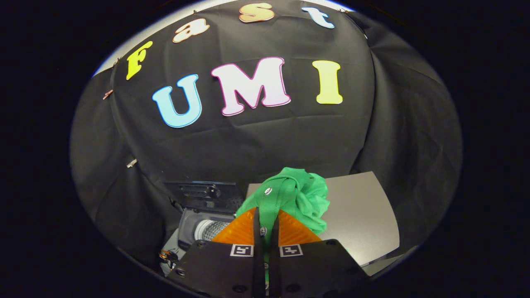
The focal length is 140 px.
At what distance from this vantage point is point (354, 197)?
10.68 inches

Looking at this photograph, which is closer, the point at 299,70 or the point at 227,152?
the point at 299,70

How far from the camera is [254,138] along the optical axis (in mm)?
761

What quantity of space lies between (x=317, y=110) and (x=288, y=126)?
195 mm

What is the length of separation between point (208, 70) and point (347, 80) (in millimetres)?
728

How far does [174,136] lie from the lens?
69.6 cm

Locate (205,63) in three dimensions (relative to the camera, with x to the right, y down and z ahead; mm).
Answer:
(-311, -519, 474)

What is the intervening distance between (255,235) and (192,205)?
1.974ft

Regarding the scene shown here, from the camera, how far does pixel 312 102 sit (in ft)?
2.120

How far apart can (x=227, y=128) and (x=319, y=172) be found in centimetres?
72.3

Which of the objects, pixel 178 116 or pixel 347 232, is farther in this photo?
pixel 178 116

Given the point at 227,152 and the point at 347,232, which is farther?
the point at 227,152

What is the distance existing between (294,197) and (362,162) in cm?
96.3

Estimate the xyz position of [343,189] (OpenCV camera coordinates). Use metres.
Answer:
(0.195, 0.103, 0.303)

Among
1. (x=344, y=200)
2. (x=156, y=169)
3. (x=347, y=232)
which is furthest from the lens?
(x=156, y=169)

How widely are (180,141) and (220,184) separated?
1.759ft

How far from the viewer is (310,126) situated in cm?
73.5

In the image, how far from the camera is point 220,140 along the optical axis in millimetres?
751

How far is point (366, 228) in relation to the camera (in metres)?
0.186

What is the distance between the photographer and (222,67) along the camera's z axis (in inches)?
19.71

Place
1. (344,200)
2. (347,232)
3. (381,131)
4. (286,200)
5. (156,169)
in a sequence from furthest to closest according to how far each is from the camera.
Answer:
(156,169) > (381,131) > (344,200) > (347,232) > (286,200)

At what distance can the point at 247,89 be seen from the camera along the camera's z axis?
0.592m

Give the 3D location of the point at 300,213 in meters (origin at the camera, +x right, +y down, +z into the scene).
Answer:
(0.036, 0.077, 0.137)
